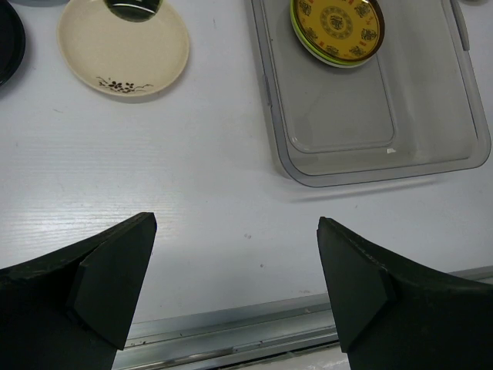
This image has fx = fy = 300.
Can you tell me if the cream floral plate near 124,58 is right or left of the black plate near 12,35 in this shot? Right.
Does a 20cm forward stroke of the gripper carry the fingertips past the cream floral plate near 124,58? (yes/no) No.
